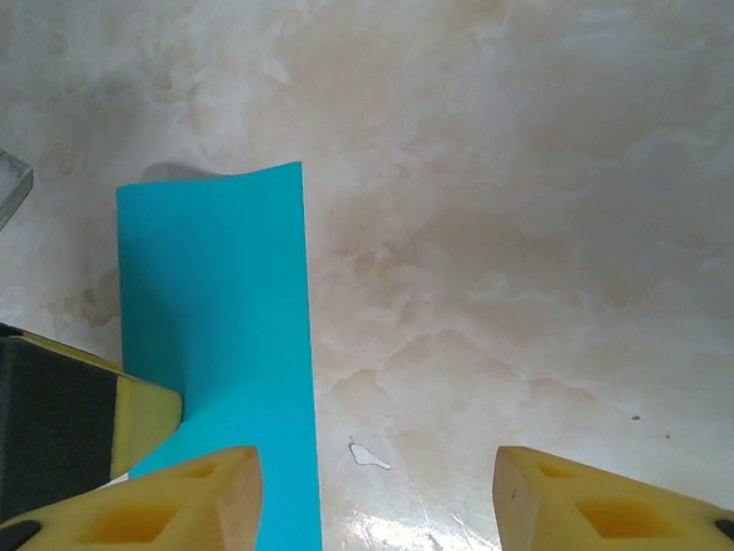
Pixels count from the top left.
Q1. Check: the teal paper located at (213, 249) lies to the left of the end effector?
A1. Yep.

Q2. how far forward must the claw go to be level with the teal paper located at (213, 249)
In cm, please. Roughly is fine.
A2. Around 12 cm.

